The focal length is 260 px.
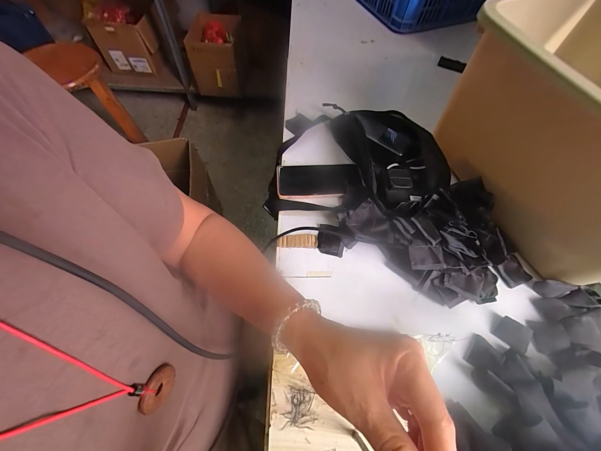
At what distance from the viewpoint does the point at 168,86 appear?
5.550ft

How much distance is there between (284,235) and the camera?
432 millimetres

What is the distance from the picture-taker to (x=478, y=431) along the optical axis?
29.9cm

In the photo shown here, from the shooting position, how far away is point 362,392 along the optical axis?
161 millimetres

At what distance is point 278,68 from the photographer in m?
1.48

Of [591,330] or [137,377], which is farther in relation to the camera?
[591,330]

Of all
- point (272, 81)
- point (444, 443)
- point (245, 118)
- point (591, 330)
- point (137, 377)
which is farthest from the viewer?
point (245, 118)

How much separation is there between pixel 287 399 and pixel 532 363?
13.09 inches

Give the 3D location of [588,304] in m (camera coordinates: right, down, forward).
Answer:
(0.426, 0.116, 0.378)

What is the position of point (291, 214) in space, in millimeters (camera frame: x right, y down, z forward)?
(-16, -19, 463)

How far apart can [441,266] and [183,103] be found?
194.1cm

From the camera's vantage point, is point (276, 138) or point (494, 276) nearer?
point (494, 276)

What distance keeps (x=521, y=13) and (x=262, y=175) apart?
1.21 m

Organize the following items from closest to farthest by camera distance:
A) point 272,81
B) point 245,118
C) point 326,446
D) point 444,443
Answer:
point 444,443 → point 326,446 → point 272,81 → point 245,118

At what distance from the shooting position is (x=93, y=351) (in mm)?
175

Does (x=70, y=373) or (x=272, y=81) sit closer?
(x=70, y=373)

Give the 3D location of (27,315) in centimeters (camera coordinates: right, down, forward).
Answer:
(-15.9, 5.2, 14.9)

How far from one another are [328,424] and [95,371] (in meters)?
0.26

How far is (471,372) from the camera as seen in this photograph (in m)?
0.35

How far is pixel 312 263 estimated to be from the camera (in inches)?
16.72

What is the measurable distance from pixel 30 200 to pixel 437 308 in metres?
0.46

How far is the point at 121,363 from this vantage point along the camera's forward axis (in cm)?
18.8

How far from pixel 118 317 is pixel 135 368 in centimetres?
4.6
